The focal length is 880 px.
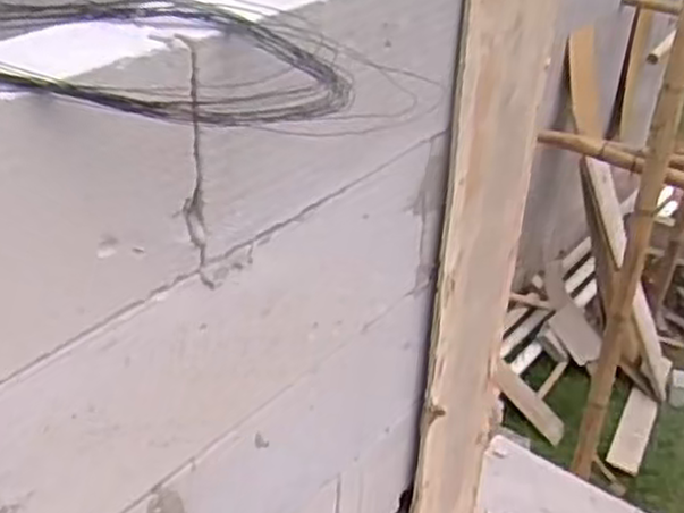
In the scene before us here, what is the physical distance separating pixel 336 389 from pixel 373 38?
401 millimetres

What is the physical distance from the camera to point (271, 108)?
0.591 m

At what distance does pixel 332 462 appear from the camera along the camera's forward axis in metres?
1.060

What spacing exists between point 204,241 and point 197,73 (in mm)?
147

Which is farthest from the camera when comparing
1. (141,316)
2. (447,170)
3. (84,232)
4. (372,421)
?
(372,421)

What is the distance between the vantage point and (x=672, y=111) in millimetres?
2775

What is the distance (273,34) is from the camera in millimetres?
633

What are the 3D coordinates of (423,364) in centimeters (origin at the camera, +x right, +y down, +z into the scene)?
(10.5, 14.0, 113.8)

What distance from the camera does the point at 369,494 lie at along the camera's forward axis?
45.65 inches

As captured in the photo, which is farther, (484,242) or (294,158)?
(484,242)

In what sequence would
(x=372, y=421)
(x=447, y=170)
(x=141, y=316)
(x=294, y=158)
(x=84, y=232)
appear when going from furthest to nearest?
(x=372, y=421)
(x=447, y=170)
(x=294, y=158)
(x=141, y=316)
(x=84, y=232)

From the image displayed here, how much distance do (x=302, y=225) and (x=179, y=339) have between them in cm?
16.0

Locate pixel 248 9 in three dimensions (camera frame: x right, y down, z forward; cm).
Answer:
(-7.1, -18.9, 66.5)

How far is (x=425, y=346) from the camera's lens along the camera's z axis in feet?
3.694

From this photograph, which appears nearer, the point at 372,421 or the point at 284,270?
the point at 284,270

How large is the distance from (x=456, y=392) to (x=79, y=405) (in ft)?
2.208

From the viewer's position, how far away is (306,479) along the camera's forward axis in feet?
3.324

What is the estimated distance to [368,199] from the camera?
88.5 centimetres

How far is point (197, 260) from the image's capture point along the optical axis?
2.350ft

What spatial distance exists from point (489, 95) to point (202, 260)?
42.1 centimetres

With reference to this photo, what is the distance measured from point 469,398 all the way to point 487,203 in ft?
1.107

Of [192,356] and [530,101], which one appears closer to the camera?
[192,356]

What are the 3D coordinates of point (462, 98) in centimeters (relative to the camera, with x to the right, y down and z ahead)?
(12.8, -16.9, 94.2)
